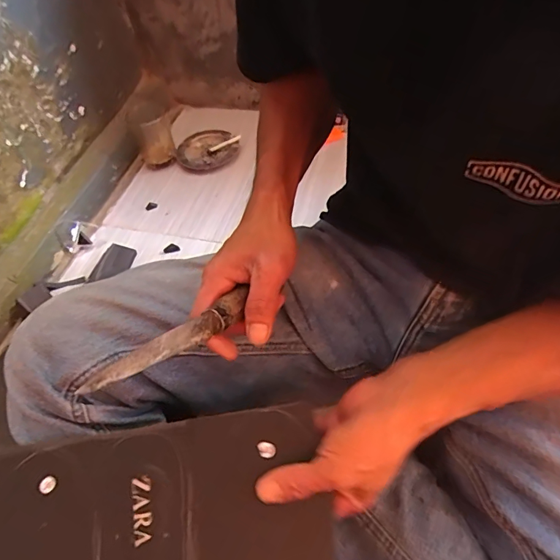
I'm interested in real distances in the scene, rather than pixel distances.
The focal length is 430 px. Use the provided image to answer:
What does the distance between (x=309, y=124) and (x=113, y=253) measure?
39.6 cm

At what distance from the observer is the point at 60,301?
364mm

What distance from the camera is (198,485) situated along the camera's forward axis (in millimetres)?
312

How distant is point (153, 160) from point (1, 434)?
20.43 inches

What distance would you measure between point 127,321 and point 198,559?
191 mm

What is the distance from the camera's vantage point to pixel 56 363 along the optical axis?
1.108 ft

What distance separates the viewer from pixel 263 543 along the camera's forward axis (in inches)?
11.94

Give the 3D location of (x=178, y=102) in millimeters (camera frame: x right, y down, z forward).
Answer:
(-217, -379, 918)

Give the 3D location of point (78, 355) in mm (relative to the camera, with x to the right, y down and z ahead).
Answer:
(-161, 61, 340)

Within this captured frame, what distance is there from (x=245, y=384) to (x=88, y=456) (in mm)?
142

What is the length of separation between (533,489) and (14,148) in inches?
29.06

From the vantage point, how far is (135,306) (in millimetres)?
373

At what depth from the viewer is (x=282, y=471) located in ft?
0.985

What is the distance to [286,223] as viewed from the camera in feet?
1.138

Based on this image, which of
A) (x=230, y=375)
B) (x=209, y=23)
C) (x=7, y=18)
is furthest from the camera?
(x=209, y=23)

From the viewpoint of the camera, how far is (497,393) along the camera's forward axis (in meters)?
0.281

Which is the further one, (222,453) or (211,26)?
(211,26)

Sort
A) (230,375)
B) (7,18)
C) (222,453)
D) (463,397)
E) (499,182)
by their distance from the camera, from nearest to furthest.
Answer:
(499,182) → (463,397) → (222,453) → (230,375) → (7,18)

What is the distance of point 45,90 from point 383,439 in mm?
707

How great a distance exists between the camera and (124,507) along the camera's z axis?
31.4 cm

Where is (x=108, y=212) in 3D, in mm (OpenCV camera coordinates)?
(-296, -117, 738)

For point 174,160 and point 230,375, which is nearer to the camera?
point 230,375
